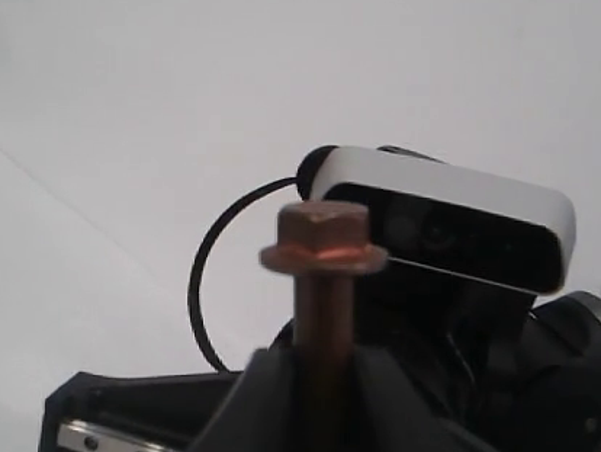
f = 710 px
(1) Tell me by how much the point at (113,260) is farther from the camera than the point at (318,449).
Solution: 63.1 centimetres
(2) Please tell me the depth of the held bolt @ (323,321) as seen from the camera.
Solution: 10.5 centimetres
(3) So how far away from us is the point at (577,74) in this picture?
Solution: 67.3 centimetres
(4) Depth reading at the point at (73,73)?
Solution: 76.0 centimetres
